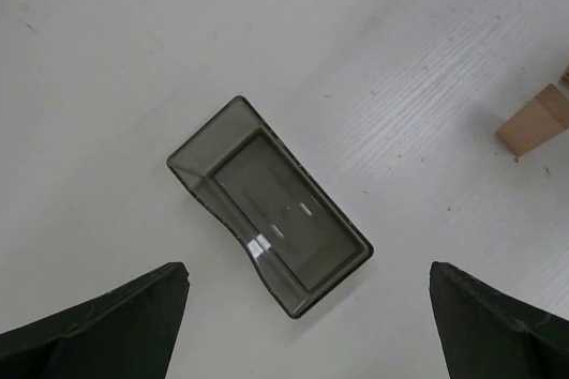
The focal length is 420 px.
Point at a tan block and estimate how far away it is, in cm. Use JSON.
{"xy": [548, 115], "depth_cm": 27.3}
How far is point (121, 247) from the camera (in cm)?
39.2
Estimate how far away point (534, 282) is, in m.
0.348
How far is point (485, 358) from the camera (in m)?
0.101
